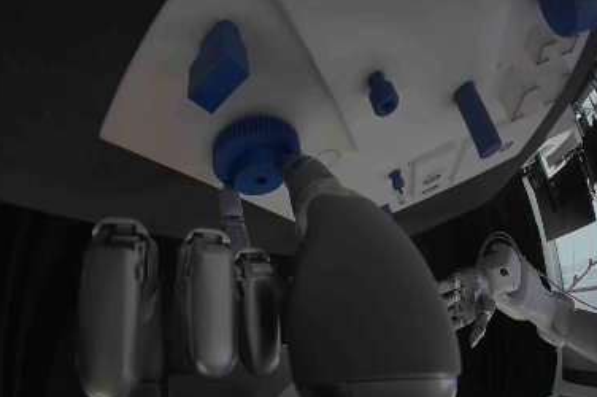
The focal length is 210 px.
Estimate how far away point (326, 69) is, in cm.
8.3
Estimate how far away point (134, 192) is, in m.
0.16
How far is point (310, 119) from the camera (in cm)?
13.1
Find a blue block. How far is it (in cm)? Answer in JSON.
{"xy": [218, 64], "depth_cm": 6.2}
